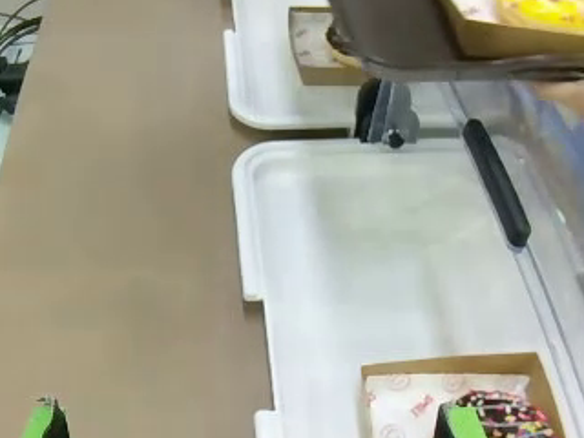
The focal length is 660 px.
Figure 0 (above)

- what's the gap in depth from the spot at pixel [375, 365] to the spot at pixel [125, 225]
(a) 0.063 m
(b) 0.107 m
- (b) 0.107 m
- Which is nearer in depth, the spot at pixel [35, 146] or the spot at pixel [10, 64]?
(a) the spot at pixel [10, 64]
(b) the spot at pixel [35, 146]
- (b) the spot at pixel [35, 146]
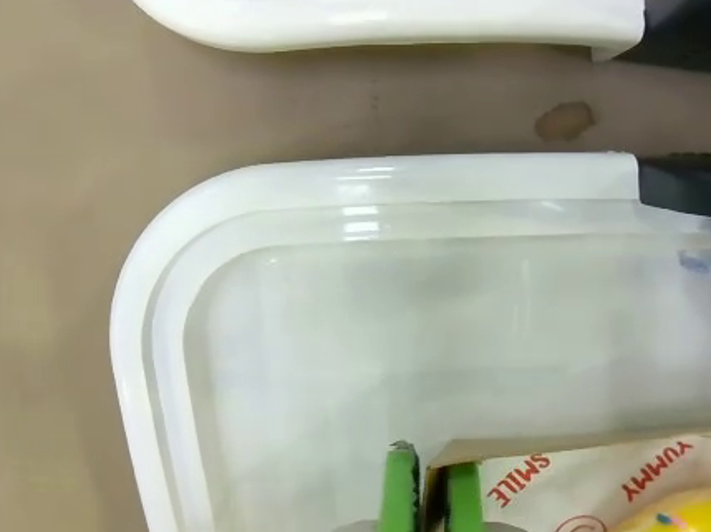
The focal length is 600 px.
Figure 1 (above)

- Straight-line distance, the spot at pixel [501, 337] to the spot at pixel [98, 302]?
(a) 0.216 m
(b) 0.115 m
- (b) 0.115 m
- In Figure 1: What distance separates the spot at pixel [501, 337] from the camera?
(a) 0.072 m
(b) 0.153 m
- (b) 0.153 m
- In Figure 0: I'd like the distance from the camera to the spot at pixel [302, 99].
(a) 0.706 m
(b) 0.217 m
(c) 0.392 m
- (a) 0.706 m
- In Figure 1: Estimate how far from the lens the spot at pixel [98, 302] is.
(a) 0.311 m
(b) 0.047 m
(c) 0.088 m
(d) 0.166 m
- (d) 0.166 m
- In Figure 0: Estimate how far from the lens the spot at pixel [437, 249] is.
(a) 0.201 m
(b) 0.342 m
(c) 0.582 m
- (c) 0.582 m
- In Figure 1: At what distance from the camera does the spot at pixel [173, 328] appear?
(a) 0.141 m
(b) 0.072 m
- (a) 0.141 m
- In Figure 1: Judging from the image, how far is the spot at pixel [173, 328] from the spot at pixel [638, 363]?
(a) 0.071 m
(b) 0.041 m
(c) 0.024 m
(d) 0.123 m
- (d) 0.123 m
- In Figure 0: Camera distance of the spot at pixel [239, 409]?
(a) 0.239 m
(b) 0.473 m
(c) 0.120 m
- (b) 0.473 m
